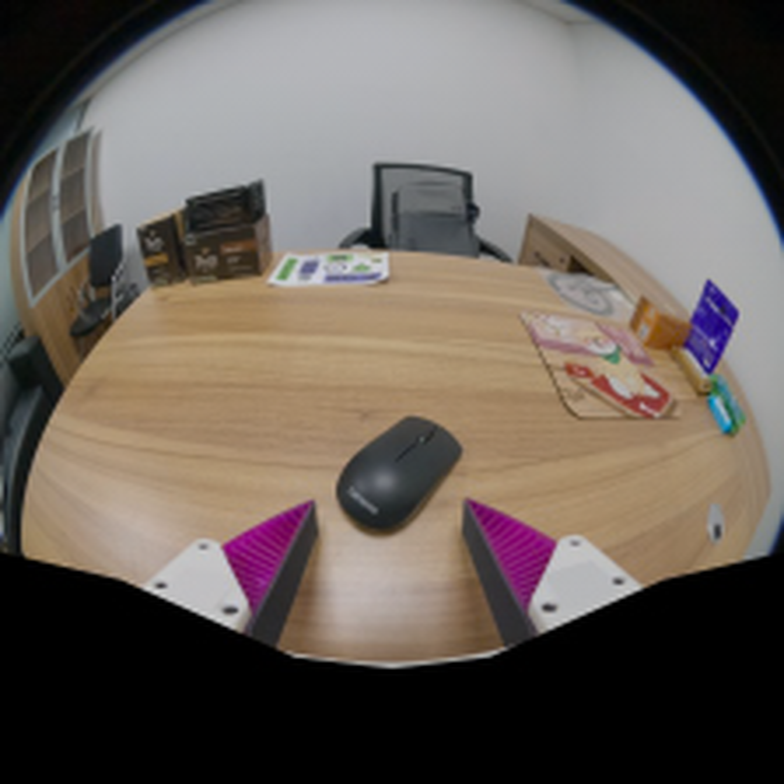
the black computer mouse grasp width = 5.2 centimeters
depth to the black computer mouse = 19.9 centimeters
